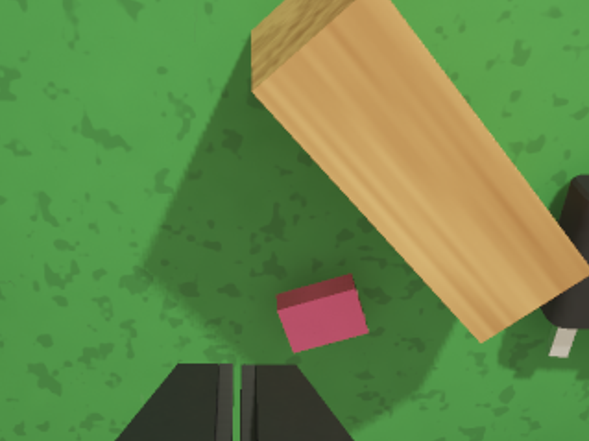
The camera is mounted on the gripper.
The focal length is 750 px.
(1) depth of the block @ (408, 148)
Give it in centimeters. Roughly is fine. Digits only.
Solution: 17
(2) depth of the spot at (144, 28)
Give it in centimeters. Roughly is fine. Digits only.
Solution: 21
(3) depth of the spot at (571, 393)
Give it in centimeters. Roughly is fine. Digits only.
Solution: 28
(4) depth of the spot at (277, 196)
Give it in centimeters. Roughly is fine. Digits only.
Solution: 23
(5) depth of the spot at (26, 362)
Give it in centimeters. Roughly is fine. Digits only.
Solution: 26
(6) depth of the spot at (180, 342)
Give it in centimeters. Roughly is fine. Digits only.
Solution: 26
